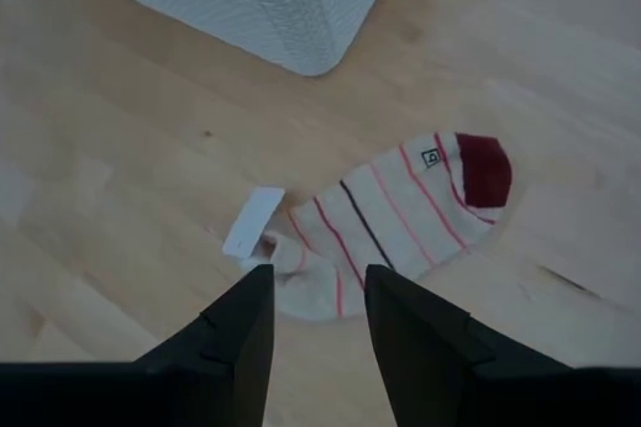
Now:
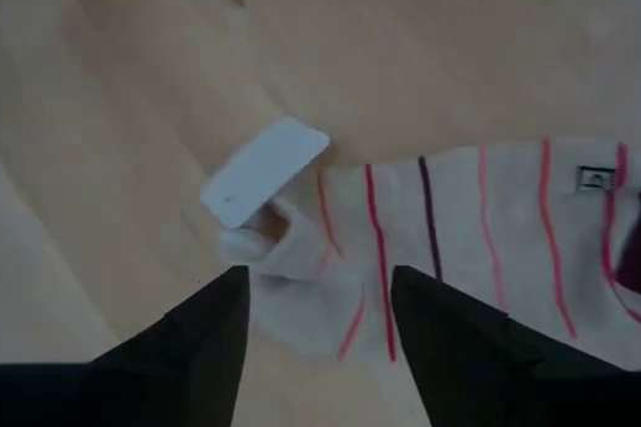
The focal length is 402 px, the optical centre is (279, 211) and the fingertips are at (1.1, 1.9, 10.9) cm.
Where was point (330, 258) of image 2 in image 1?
[309, 256]
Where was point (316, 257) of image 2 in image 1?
[300, 257]
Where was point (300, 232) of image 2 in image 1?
[284, 245]
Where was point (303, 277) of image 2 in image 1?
[293, 269]
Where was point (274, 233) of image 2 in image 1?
[272, 253]
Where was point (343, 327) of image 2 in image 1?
[333, 295]
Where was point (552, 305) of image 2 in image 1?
[446, 233]
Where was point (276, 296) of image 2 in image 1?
[285, 288]
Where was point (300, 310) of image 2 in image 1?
[303, 294]
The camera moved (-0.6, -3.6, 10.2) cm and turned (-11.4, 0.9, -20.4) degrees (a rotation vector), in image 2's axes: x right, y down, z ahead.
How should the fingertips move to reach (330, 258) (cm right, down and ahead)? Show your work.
Match in image 1: (309, 256)
Lens distortion: small
Corrected for the turn = (309, 256) rotated by (11.4, -0.9, 20.4) degrees = (299, 184)
Shift in y = 184 - 258 = -74 px
Pixels from centre = 184 - 211 = -27 px
Depth = (focal length × move down - pixels from centre × move ahead) / shift = (402 × (-3.6) - (-27) × 10.2) / (-74) = (-1447.2 - (-275.4)) / (-74) = -1171.8 / (-74) = 15.8 cm
Right of the camera = (x - centre x) × depth / focal length = (330 - 279) × 15.8 / 402 = 2.0 cm
Down from the camera = (y - centre y) × depth / focal length = (258 - 211) × 15.8 / 402 = 1.8 cm
Offset = (right, down, depth) - fingertips = (2.0, 1.8, 15.8) - (1.1, 1.9, 10.9) = (0.9, -0.1, 4.9) cm
Between the fingers? no
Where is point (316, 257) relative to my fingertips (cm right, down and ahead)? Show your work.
Match in image 1: (300, 257)
Lens distortion: small
Corrected for the turn = (300, 257) rotated by (11.4, -0.9, 20.4) degrees = (291, 182)
Shift in y = 182 - 257 = -75 px
Pixels from centre = 182 - 211 = -29 px
Depth = (focal length × move down - pixels from centre × move ahead) / shift = (402 × (-3.6) - (-29) × 10.2) / (-75) = (-1447.2 - (-295.8)) / (-75) = -1151.4 / (-75) = 15.4 cm
Right of the camera = (x - centre x) × depth / focal length = (316 - 279) × 15.4 / 402 = 1.4 cm
Down from the camera = (y - centre y) × depth / focal length = (257 - 211) × 15.4 / 402 = 1.8 cm
Offset = (right, down, depth) - fingertips = (1.4, 1.8, 15.4) - (1.1, 1.9, 10.9) = (0.3, -0.1, 4.5) cm
Between the fingers? no
